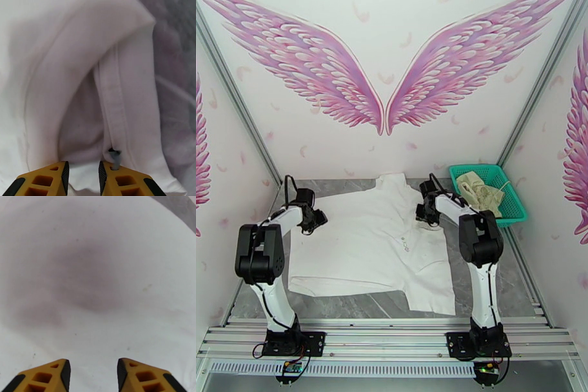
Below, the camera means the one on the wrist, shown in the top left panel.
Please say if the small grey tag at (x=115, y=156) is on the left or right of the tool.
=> Right!
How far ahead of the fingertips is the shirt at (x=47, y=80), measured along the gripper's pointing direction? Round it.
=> 2 cm in the pointing direction.
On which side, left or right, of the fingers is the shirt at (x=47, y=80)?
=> left
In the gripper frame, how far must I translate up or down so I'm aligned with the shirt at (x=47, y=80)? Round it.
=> Jog 6 cm up.
